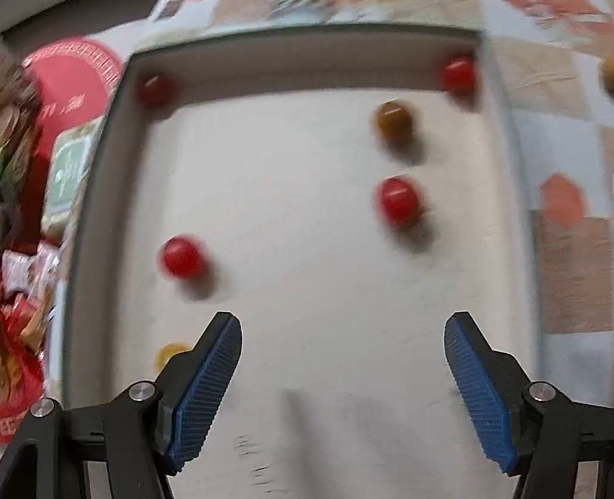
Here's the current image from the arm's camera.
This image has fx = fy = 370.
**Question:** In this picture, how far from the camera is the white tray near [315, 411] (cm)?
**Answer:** 15.4 centimeters

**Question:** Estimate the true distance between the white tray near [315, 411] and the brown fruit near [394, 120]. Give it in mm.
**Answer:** 140 millimeters

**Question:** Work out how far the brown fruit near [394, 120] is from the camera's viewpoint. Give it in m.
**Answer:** 0.165 meters

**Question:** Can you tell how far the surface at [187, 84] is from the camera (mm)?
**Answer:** 211 millimeters

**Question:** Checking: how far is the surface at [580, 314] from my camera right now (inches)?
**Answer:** 5.9 inches

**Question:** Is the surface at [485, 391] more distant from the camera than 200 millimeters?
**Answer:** no

